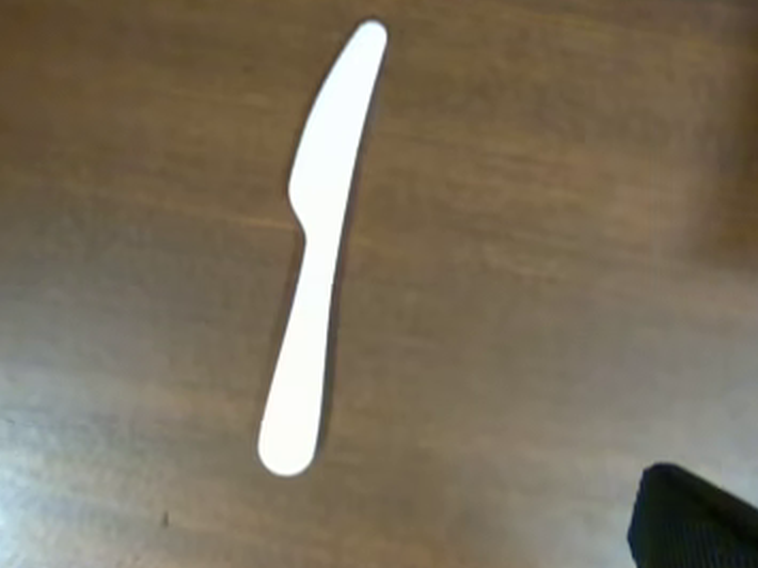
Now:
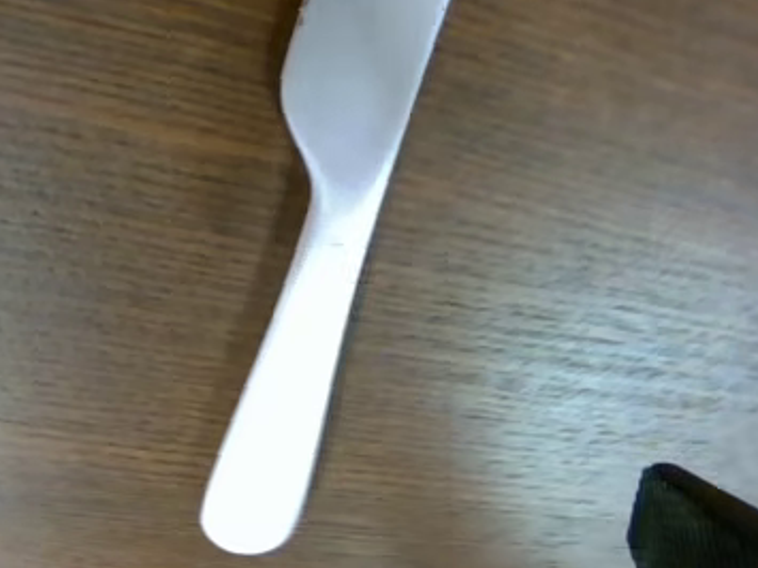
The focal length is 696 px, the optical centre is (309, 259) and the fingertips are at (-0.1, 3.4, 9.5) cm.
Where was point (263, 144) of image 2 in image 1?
[283, 219]
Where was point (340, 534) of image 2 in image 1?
[354, 473]
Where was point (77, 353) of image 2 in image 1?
[186, 340]
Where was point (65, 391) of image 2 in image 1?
[180, 364]
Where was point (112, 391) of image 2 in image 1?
[209, 363]
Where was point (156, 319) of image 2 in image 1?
[233, 318]
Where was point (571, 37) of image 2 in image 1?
[424, 161]
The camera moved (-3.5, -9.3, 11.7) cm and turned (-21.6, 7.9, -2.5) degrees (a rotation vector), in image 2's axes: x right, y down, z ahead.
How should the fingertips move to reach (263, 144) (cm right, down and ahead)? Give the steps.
In image 1: (283, 219)
Lens distortion: small
With the camera's turn undone = (283, 219) rotated by (21.6, -7.9, 2.5) degrees = (185, -71)
Disparity in y = -71 − 144 = -215 px
Pixels from centre = -71 − 259 = -330 px
Depth = (focal length × move down − pixels from centre × move ahead) / disparity = (696 × (-9.3) − (-330) × 11.7) / (-215) = (-6472.8 − (-3861)) / (-215) = -2611.8 / (-215) = 12.1 cm
Right of the camera = (x − centre x) × depth / focal length = (263 − 309) × 12.1 / 696 = -0.8 cm
Down from the camera = (y − centre y) × depth / focal length = (144 − 259) × 12.1 / 696 = -2.0 cm
From the fingertips = (right, down, depth) − fingertips = (-0.8, -2.0, 12.1) − (-0.1, 3.4, 9.5) = (-0.7, -5.4, 2.6) cm
Between the fingers? no
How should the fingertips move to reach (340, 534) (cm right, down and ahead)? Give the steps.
In image 1: (354, 473)
Lens distortion: small
With the camera's turn undone = (354, 473) rotated by (21.6, -7.9, 2.5) degrees = (254, 203)
Disparity in y = 203 − 534 = -331 px
Pixels from centre = 203 − 259 = -56 px
Depth = (focal length × move down − pixels from centre × move ahead) / disparity = (696 × (-9.3) − (-56) × 11.7) / (-331) = (-6472.8 − (-655.2)) / (-331) = -5817.6 / (-331) = 17.6 cm
Right of the camera = (x − centre x) × depth / focal length = (340 − 309) × 17.6 / 696 = 0.8 cm
Down from the camera = (y − centre y) × depth / focal length = (534 − 259) × 17.6 / 696 = 7.0 cm
From the fingertips = (right, down, depth) − fingertips = (0.8, 7.0, 17.6) − (-0.1, 3.4, 9.5) = (0.9, 3.6, 8.1) cm
Between the fingers? no
